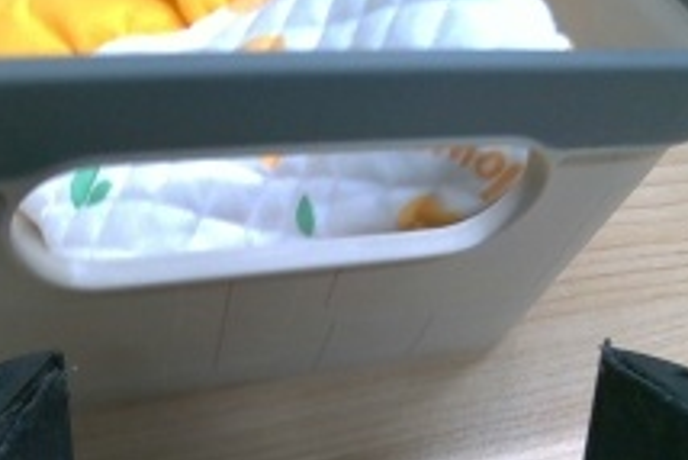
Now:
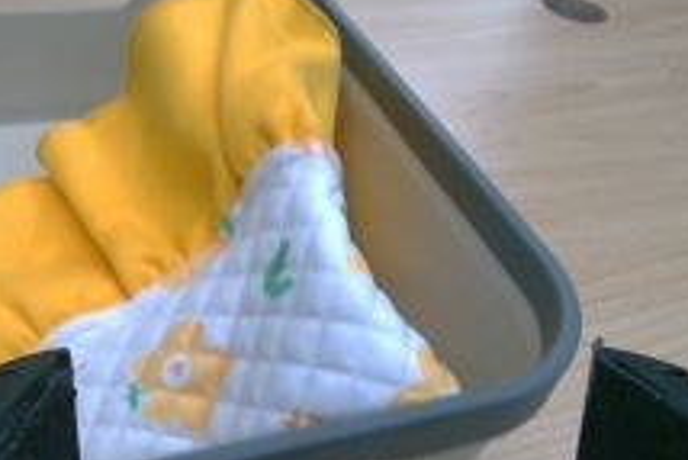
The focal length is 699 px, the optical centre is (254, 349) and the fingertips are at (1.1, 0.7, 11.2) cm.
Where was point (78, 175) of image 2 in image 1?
out of view
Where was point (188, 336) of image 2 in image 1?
[264, 47]
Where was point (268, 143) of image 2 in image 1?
out of view
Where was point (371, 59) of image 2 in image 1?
out of view
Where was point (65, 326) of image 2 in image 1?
[111, 45]
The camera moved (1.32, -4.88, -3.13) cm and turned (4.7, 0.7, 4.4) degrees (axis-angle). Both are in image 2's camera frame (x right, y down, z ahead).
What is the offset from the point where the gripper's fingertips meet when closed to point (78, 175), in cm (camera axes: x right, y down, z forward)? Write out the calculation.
Same point in image 1: out of view, so can't triangulate
Depth by eye ≈ 22.7 cm
Right of the camera = (x − centre x) × depth / focal length = (78 − 254) × 22.7 / 699 = -5.7 cm
Down from the camera = (y − centre y) × depth / focal length = (175 − 349) × 22.7 / 699 = -5.7 cm
Offset = (right, down, depth) − fingertips = (-5.7, -5.7, 22.7) − (1.1, 0.7, 11.2) = (-6.8, -6.4, 11.5) cm
Between the fingers? no
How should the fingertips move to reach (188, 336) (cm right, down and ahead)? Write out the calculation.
Same point in image 1: (264, 47)
Lens distortion: small
Without the rotation = (264, 47) rotated by (-4.7, -0.7, -4.4) degrees = (235, 113)
Parallax in y = 113 − 336 = -223 px
Pixels from centre = 113 − 349 = -236 px
Depth = (focal length × move down − pixels from centre × move ahead) / parallax = (699 × (-4.88) − (-236) × (-3.13)) / (-223) = (-3411.12 − 738.68) / (-223) = -4149.8 / (-223) = 18.6 cm
Right of the camera = (x − centre x) × depth / focal length = (188 − 254) × 18.6 / 699 = -1.8 cm
Down from the camera = (y − centre y) × depth / focal length = (336 − 349) × 18.6 / 699 = -0.3 cm
Offset = (right, down, depth) − fingertips = (-1.8, -0.3, 18.6) − (1.1, 0.7, 11.2) = (-2.9, -1.0, 7.4) cm
Between the fingers? no
